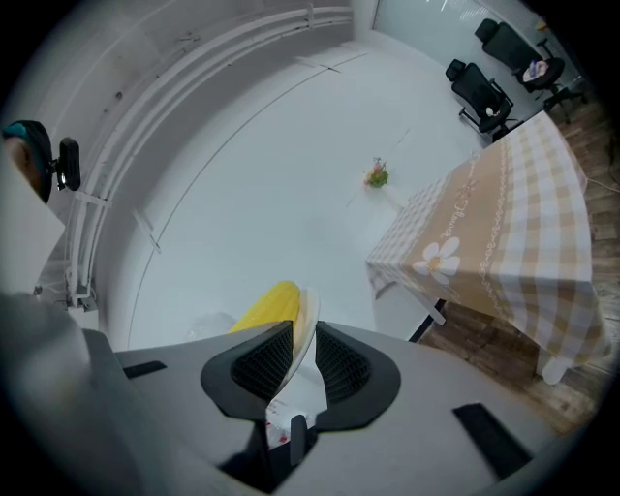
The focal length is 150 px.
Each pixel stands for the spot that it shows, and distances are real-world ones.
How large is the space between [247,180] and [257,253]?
528 millimetres

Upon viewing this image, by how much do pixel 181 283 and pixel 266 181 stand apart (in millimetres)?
1045

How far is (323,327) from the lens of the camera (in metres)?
0.094

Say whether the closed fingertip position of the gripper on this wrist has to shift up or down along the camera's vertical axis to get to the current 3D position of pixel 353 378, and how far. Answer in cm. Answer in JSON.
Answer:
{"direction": "down", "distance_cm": 1.7}

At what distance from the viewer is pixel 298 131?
3.115ft

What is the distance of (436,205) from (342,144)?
2.558ft

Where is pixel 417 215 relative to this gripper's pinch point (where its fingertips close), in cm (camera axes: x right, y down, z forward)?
(55.1, -21.3, 51.5)

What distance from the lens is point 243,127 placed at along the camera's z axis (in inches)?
38.42

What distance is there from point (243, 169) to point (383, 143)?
1079mm

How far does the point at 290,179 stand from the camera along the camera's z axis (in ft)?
3.074

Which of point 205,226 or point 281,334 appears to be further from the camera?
point 205,226

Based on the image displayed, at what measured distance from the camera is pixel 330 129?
93.9 cm

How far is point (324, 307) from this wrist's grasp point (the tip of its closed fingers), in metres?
0.865

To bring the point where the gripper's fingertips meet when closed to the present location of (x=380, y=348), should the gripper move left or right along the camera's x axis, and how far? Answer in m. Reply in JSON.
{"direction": "right", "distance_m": 0.046}

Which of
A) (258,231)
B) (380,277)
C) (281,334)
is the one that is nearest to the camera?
(281,334)

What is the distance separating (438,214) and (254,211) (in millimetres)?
1002

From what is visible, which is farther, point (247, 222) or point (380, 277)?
point (247, 222)

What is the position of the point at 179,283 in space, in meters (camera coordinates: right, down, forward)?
(-1.040, 0.290, 0.949)

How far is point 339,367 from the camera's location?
7.4cm

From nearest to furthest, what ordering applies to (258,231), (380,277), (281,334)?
1. (281,334)
2. (380,277)
3. (258,231)

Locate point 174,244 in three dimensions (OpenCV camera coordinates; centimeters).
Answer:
(-109.6, -2.5, 96.3)

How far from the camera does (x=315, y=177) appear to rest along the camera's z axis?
36.59 inches

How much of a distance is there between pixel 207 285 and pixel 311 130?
4.594 ft

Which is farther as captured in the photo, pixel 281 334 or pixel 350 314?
pixel 350 314

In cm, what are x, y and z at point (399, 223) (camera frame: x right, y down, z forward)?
(54.3, -14.4, 77.8)

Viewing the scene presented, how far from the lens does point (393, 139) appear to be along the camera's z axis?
91.6 centimetres

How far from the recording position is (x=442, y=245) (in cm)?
34.0
